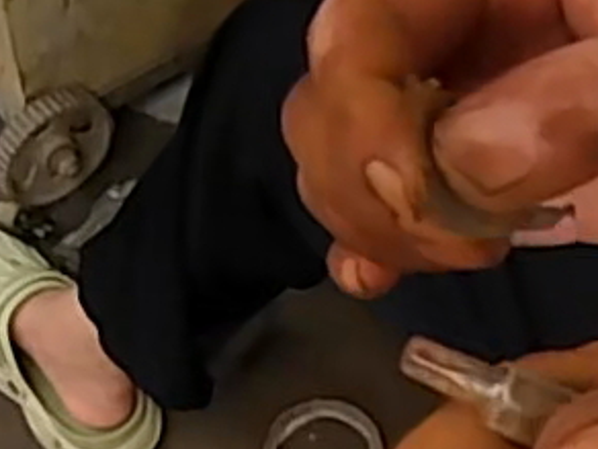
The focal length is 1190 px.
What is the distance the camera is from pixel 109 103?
3.604 feet

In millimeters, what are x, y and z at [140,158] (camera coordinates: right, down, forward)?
(-154, -64, 1145)

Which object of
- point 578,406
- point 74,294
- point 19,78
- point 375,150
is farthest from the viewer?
point 19,78

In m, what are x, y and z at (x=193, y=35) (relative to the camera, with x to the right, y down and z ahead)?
(-0.098, -0.175, 1.097)

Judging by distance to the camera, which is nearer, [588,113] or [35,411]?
[588,113]

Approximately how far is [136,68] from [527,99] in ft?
3.013

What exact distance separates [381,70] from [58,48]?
853mm

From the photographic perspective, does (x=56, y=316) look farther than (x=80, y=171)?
No

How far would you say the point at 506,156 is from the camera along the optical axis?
180 mm

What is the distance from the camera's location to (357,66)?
0.193m

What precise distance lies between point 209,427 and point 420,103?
794 millimetres

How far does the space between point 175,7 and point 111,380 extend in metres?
0.352

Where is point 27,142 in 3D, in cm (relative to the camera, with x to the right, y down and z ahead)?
(-23.6, -7.2, 102.0)

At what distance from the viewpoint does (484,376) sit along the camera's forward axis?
17.6cm

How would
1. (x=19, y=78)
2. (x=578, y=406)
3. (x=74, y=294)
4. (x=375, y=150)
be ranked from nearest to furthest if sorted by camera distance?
(x=578, y=406) < (x=375, y=150) < (x=74, y=294) < (x=19, y=78)

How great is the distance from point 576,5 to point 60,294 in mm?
740

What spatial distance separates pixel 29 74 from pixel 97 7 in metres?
0.082

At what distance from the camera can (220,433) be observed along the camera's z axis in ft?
3.119

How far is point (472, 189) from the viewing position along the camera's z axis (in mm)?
178

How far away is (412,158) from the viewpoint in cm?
18.0

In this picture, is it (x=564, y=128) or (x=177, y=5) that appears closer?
(x=564, y=128)

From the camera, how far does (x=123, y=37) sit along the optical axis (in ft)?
3.415

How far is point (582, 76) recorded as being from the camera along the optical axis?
185 mm
